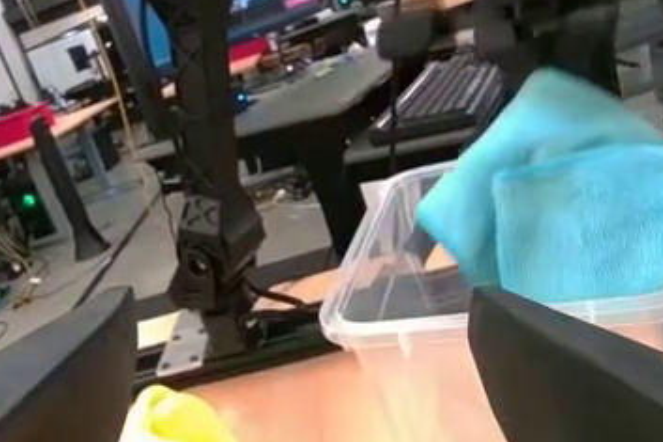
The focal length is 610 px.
After a vertical flip (top swapped with bottom), which half of the image would the part of the blue towel at (579,209) be in, right or left?
A) right B) left
A
After a vertical flip of this frame, where would the blue towel at (579,209) appear: left or right?
A) left B) right
B
